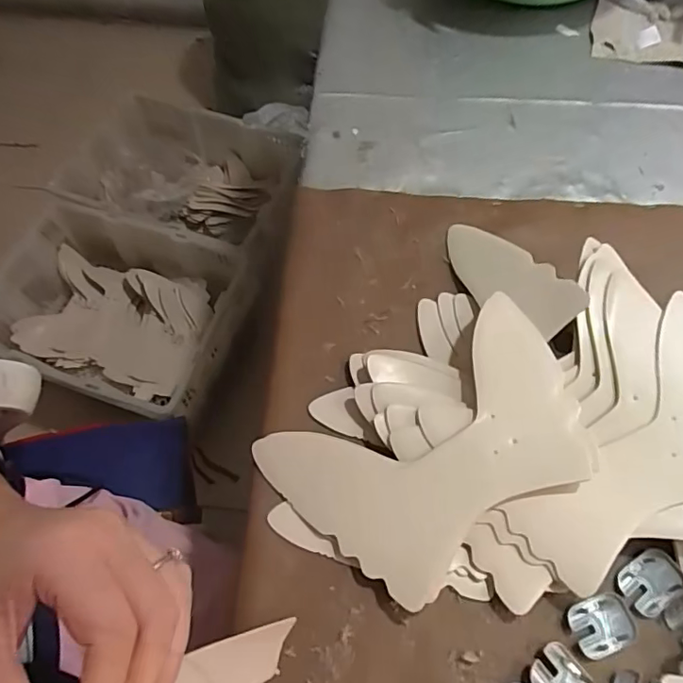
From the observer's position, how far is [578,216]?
493mm

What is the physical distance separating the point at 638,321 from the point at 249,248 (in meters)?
0.795

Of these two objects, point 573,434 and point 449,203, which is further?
point 449,203

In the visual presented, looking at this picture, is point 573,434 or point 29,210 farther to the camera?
point 29,210

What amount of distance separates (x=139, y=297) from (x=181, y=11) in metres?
1.226

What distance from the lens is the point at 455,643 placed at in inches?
12.79

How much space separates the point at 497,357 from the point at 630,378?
89 mm

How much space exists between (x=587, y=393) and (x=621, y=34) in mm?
509

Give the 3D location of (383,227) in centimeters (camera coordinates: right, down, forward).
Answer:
(3.8, -10.4, 48.5)

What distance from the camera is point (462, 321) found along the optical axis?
0.432 m

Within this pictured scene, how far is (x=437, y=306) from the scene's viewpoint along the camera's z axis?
0.443 metres

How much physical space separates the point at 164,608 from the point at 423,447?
0.636 feet

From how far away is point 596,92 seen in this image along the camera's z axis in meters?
0.582

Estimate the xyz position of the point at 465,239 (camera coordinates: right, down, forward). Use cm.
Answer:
(10.9, -9.0, 46.5)

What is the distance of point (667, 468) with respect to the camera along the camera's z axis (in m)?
0.344

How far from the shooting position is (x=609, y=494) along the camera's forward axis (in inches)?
13.44

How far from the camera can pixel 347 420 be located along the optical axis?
1.284 ft

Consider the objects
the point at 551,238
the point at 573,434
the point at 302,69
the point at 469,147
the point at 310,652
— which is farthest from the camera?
the point at 302,69

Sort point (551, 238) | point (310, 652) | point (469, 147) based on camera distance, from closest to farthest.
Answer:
point (310, 652), point (551, 238), point (469, 147)

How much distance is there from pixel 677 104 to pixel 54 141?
166.7 cm

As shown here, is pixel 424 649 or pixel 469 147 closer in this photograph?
pixel 424 649

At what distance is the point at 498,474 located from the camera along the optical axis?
0.343 metres

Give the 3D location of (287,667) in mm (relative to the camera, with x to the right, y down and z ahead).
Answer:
(-32, 194, 316)
